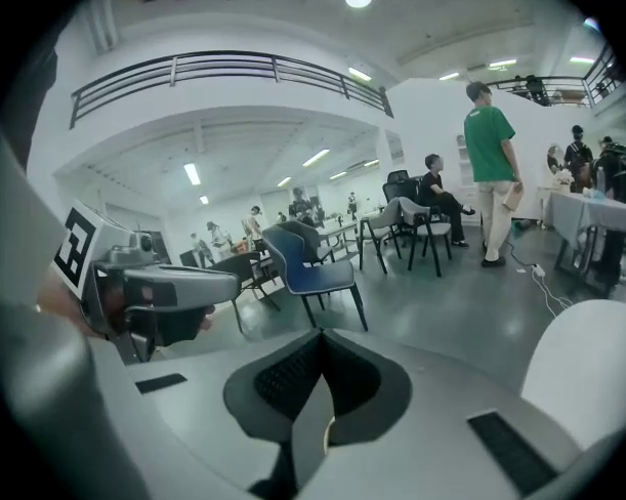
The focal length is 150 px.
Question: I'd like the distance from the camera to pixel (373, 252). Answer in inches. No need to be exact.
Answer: 98

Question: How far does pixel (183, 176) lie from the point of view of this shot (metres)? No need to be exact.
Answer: 3.01

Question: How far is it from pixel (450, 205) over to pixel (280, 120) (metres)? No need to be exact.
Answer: 3.22

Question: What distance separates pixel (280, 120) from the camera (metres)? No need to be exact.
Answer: 2.41

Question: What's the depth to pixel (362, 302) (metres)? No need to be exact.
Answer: 1.34

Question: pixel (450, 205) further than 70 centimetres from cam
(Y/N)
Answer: Y

